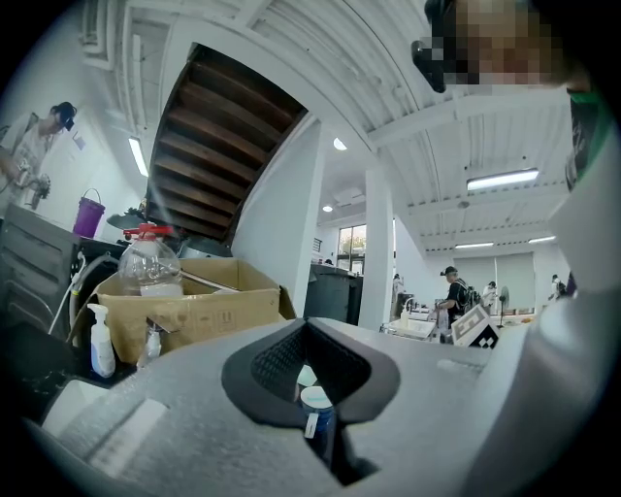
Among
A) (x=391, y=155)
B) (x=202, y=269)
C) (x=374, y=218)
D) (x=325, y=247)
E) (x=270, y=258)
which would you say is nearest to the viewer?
(x=202, y=269)

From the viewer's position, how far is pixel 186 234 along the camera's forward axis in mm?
1805

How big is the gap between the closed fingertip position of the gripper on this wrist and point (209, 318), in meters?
0.394

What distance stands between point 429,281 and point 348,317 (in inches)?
207.23

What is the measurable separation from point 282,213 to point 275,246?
28.5 centimetres

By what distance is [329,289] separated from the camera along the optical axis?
1108 millimetres

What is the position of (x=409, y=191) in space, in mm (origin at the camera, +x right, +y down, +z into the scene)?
(1852, -994, 2260)

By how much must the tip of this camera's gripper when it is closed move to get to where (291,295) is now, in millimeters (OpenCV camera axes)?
(-103, 236, 724)

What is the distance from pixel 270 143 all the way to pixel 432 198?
9.691 feet

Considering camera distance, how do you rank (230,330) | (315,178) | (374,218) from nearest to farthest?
1. (230,330)
2. (315,178)
3. (374,218)

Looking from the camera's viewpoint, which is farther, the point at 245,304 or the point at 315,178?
the point at 315,178

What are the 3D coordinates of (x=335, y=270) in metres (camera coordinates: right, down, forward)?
(0.215, 0.188, 1.128)

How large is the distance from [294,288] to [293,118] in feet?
5.338

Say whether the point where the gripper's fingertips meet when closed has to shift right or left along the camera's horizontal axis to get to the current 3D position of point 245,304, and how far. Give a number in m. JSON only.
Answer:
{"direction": "left", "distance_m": 0.194}

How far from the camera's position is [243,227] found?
2.051 m

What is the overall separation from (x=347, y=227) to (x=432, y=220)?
149.19 inches

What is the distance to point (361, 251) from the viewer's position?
5.798 metres

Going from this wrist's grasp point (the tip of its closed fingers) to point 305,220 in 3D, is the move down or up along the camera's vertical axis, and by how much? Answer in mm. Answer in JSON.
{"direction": "up", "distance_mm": 218}

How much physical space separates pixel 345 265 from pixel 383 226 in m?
4.952

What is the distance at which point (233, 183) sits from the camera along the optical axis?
168.8 cm

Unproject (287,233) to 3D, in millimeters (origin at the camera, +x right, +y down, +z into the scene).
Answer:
(-145, -94, 1049)

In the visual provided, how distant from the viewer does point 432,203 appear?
2.348 metres

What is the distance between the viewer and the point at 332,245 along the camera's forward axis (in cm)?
697.0

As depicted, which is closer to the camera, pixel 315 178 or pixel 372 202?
pixel 315 178

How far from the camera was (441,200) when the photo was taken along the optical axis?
2.207 meters

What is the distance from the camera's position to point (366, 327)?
1249 millimetres

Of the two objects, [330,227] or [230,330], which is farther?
[330,227]
